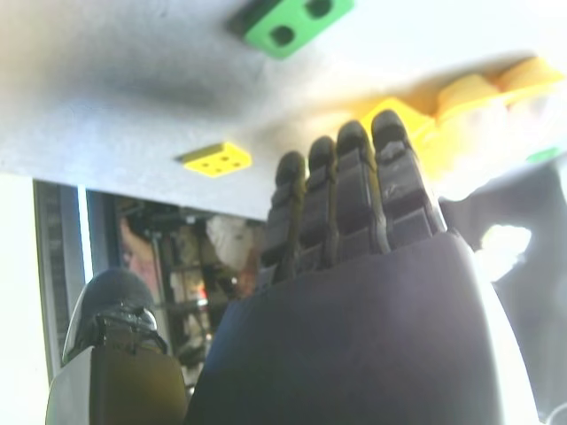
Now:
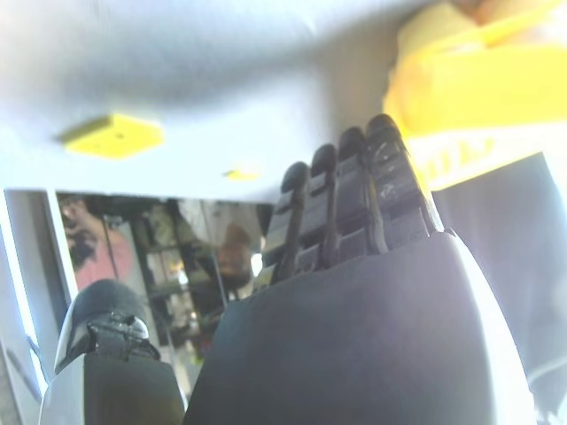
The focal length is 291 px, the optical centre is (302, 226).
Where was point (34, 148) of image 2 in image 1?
[156, 163]
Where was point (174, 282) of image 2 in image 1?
[192, 302]
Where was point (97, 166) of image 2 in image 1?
[189, 182]
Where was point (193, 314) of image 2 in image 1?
[208, 336]
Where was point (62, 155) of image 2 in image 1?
[171, 170]
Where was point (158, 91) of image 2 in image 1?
[266, 127]
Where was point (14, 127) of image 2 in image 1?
[155, 146]
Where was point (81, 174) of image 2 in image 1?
[173, 188]
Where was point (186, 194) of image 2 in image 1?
[238, 212]
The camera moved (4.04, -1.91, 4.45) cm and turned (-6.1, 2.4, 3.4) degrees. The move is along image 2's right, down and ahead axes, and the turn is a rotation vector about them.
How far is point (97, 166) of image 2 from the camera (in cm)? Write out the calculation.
In image 1: (189, 182)
Lens distortion: small
Corrected for the turn = (189, 182) rotated by (6.1, -2.4, -3.4) degrees = (169, 156)
Disparity in x = 169 - 97 = 72 px
Pixels from centre = 169 - 302 = -133 px
Depth = (focal length × move right - pixels from centre × move ahead) / disparity = (291 × 4.04 - (-133) × 4.45) / 72 = (1175.64 - (-591.85)) / 72 = 1767.49 / 72 = 24.5 cm
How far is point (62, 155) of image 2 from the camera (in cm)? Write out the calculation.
In image 1: (171, 170)
Lens distortion: small
Corrected for the turn = (171, 170) rotated by (6.1, -2.4, -3.4) degrees = (148, 144)
Disparity in x = 148 - 62 = 86 px
Pixels from centre = 148 - 302 = -154 px
Depth = (focal length × move right - pixels from centre × move ahead) / disparity = (291 × 4.04 - (-154) × 4.45) / 86 = (1175.64 - (-685.3)) / 86 = 1860.94 / 86 = 21.6 cm
